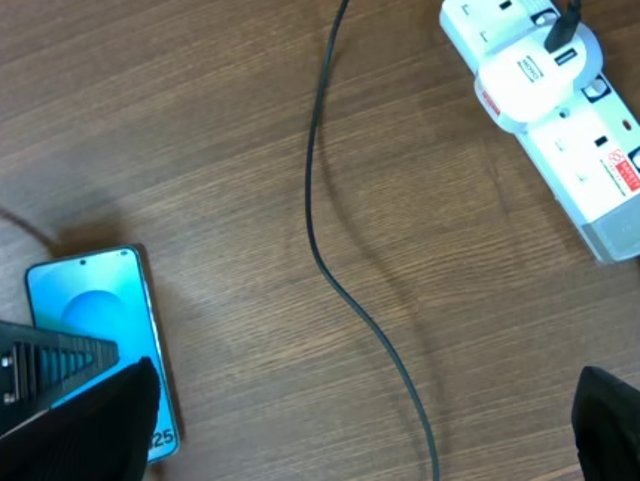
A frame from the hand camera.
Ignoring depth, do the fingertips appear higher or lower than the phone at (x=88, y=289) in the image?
Lower.
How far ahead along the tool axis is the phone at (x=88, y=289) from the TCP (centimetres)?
21.3 centimetres forward.
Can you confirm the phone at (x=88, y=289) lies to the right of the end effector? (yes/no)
No.
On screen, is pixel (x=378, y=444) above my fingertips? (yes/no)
No.
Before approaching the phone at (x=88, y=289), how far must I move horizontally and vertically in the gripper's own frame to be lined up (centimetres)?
19.8 centimetres left / 12.0 centimetres down.
